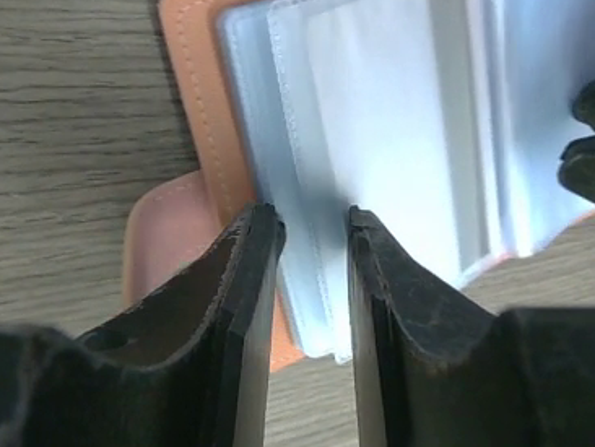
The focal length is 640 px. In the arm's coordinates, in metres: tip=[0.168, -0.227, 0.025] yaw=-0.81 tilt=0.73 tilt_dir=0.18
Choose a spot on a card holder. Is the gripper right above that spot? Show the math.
Card holder: pixel (407, 88)
Where the gripper would land: (293, 213)
Offset right in the picture ≈ 0.031 m
Offset up in the picture ≈ 0.028 m
Picture right, in the arm's axes = (cos(yaw), sin(yaw)) = (cos(-0.81), sin(-0.81)) = (0.689, -0.724)
Picture up, in the arm's axes = (-sin(yaw), cos(yaw)) = (0.724, 0.689)
Move = offset right * picture right + offset up * picture up = 0.031 * (0.689, -0.724) + 0.028 * (0.724, 0.689) = (0.042, -0.003) m
Target = tip + move = (0.168, -0.227) + (0.042, -0.003) = (0.210, -0.230) m
Distance to move = sqrt(0.042^2 + (-0.003)^2) = 0.042 m
Lined up (within 0.02 m)? 0.042 >= 0.02, so no
